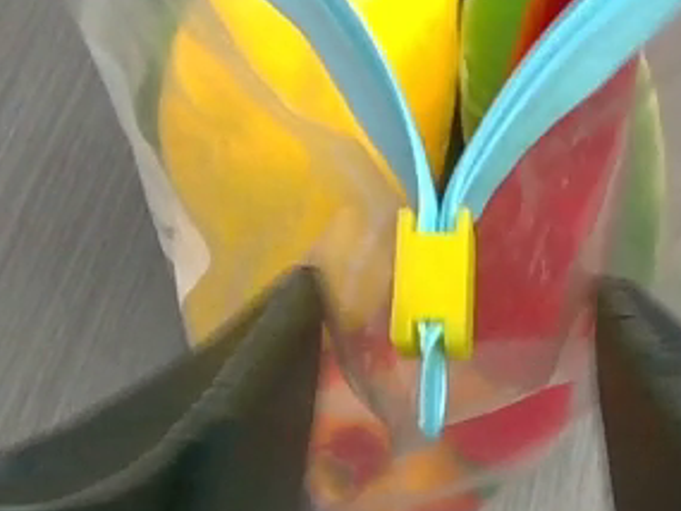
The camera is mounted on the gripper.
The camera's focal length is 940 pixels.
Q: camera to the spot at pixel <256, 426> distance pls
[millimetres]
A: 103 millimetres
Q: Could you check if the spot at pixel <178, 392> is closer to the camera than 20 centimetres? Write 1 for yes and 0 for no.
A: 1
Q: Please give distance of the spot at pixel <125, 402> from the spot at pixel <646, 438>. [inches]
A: 2.2 inches
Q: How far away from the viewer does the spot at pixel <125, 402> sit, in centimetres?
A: 9.9 centimetres
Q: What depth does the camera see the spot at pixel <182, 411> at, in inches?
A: 3.7 inches
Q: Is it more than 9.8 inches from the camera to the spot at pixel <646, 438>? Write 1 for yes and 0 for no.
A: 0
